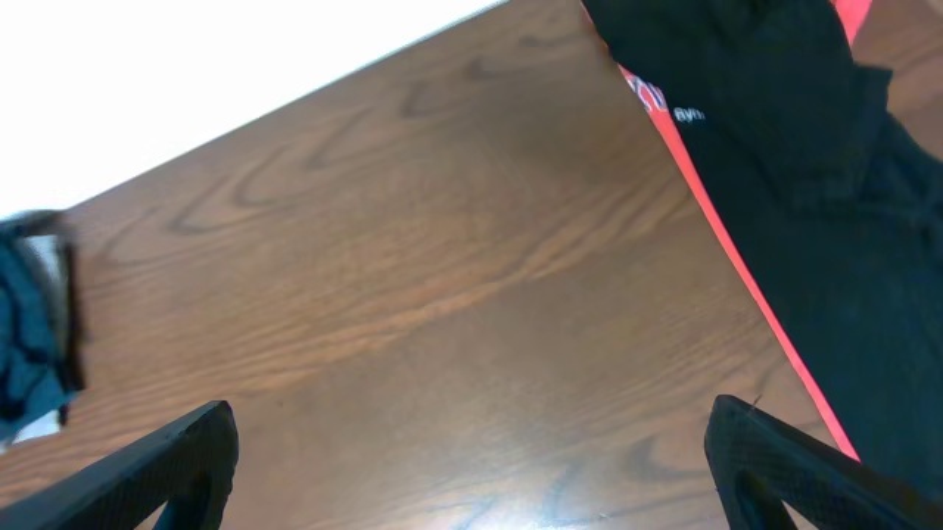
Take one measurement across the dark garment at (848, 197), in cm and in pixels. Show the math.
Actual size ≈ 18.9 cm
Edge pixels: (745, 262), (922, 153)
Size in pixels = √((922 - 745)² + (262 - 153)²) = 208 px
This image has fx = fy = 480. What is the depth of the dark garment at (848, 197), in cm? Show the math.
Depth = focal length × actual size / size in pixels = 480 × 18.9 / 208 = 43.6 cm
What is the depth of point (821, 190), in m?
0.447
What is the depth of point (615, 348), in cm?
46.5
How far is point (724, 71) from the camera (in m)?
0.495
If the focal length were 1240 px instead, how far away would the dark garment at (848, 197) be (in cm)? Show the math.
Depth = focal length × actual size / size in pixels = 1240 × 18.9 / 208 = 112.7 cm
